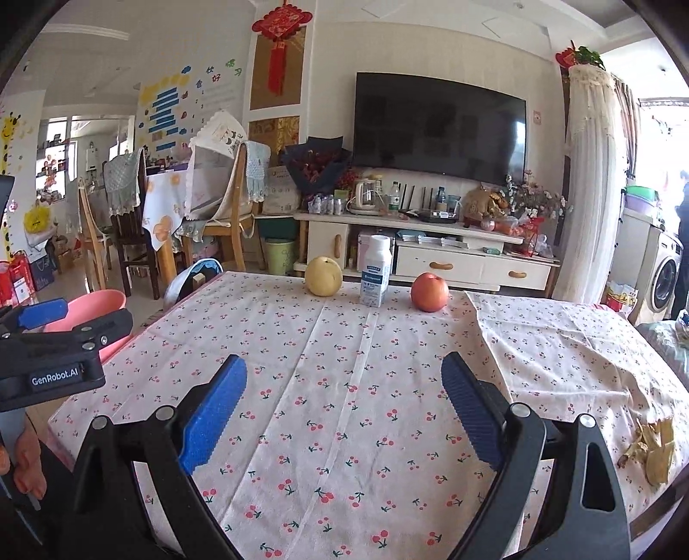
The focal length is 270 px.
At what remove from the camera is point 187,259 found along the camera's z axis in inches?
60.14

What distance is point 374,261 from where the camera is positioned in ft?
1.619

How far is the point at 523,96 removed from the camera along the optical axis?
123.8 cm

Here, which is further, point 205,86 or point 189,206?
point 205,86

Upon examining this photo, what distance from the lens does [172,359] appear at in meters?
0.328

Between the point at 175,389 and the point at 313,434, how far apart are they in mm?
193

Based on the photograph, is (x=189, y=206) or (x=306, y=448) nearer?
(x=306, y=448)

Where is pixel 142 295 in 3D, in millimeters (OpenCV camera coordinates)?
(-1401, 72, 1427)

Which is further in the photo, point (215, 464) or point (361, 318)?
point (361, 318)

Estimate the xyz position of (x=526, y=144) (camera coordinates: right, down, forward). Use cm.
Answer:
(129.3, -101.1, 137.3)

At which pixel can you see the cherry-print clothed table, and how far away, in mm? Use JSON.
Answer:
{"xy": [344, 370], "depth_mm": 349}

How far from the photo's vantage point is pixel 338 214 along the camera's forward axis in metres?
1.545

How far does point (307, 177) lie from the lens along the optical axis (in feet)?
4.978

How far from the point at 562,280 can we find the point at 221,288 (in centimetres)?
194.3

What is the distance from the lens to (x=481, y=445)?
0.065 m

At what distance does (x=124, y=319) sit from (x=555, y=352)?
59.1 centimetres

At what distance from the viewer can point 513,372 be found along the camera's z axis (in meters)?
0.330

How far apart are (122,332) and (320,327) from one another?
34.1 cm
